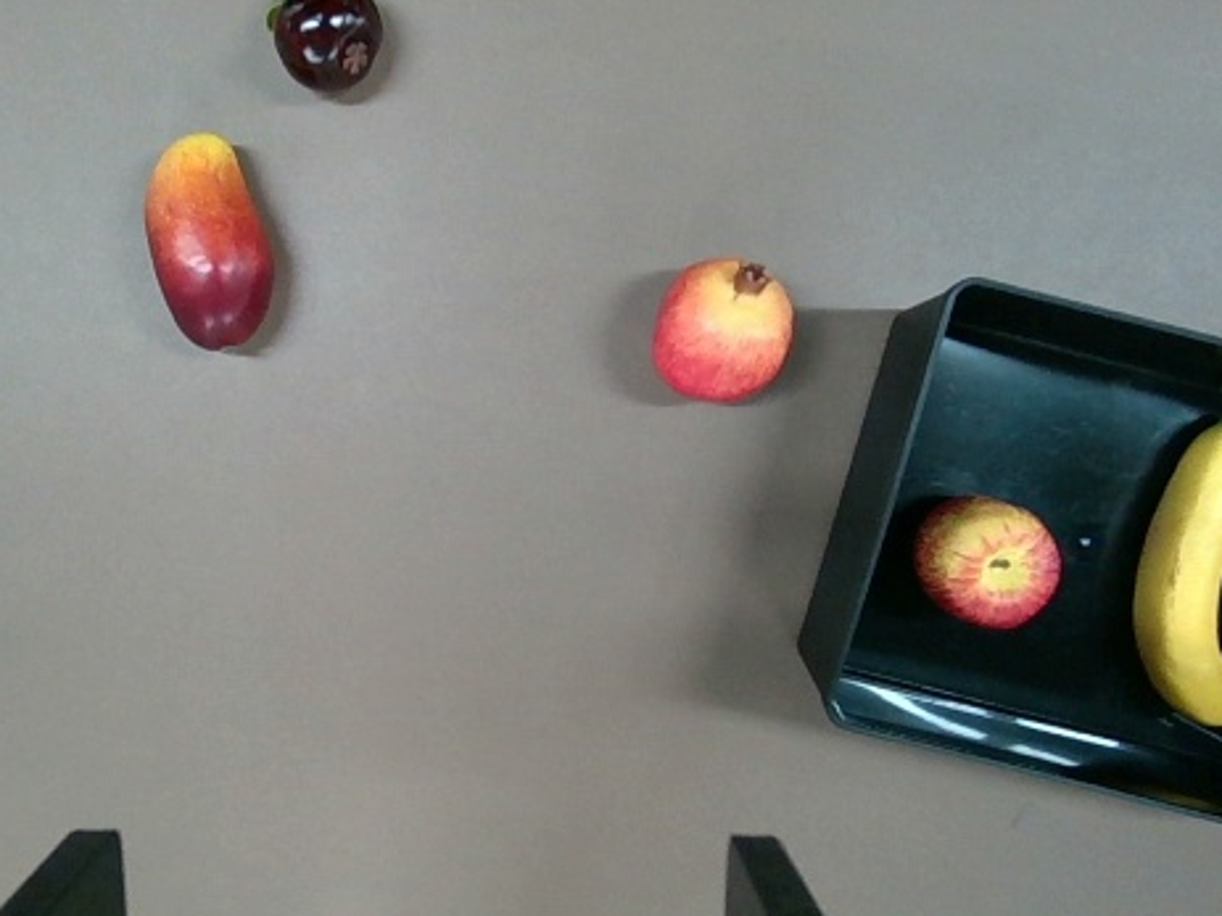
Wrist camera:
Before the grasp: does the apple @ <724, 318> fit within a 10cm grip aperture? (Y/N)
Y

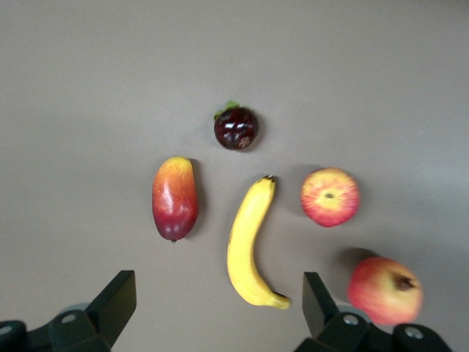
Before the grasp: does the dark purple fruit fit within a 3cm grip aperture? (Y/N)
N

